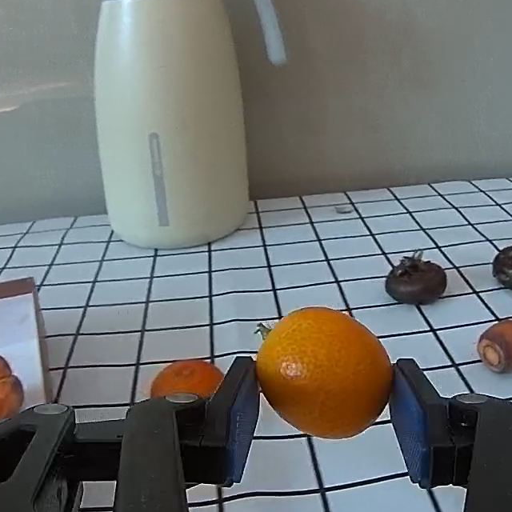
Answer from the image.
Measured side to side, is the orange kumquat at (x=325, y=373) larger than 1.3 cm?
Yes
